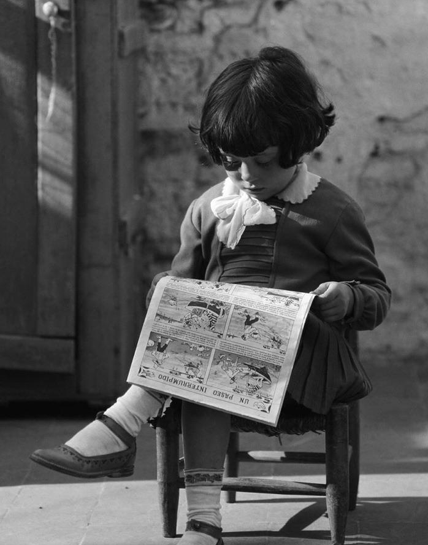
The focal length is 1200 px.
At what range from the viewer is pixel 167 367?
10.2 ft

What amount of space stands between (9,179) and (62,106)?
341 mm

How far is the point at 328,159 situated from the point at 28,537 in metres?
2.38

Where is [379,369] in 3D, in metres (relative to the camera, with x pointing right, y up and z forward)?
(0.72, -0.42, 5.25)

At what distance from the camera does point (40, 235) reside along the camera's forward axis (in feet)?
14.6

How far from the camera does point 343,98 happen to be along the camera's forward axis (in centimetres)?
509

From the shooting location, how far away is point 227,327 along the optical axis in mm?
3095

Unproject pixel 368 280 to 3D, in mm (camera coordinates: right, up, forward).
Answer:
(407, -20, 3163)

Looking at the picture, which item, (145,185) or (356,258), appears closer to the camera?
(356,258)

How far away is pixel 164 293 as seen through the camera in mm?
3167

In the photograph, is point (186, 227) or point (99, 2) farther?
point (99, 2)

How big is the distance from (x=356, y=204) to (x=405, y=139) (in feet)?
6.47

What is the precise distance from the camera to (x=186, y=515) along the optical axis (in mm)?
3331

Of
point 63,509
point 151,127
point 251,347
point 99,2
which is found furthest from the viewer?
point 151,127

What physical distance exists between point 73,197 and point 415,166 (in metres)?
1.56

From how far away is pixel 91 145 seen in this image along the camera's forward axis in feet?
14.6

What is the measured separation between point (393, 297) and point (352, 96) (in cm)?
89

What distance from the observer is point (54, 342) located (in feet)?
14.7

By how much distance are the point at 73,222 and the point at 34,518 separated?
1.26 metres

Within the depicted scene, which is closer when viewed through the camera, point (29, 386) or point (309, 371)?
point (309, 371)

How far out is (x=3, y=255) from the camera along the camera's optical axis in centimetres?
448

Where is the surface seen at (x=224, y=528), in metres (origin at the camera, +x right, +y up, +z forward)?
(0.03, -0.74, 3.47)

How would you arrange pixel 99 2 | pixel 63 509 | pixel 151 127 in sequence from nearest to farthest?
1. pixel 63 509
2. pixel 99 2
3. pixel 151 127
